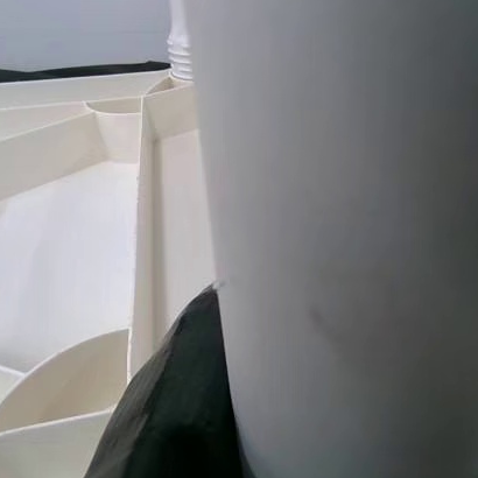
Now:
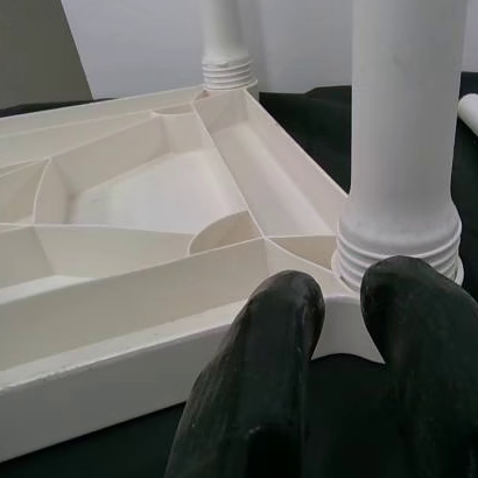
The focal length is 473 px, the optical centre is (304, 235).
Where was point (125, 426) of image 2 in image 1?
hidden
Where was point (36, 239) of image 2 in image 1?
out of view
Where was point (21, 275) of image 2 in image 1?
out of view
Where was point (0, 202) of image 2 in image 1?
out of view
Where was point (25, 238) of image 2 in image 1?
out of view
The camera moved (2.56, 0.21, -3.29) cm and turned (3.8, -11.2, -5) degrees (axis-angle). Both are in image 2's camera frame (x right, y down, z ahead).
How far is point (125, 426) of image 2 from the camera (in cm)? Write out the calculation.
Match in image 1: hidden, so can't triangulate
Depth by eye ≈ 17.2 cm
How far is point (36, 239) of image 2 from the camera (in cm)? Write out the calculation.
Match in image 1: out of view, so can't triangulate
Depth by eye ≈ 23.2 cm
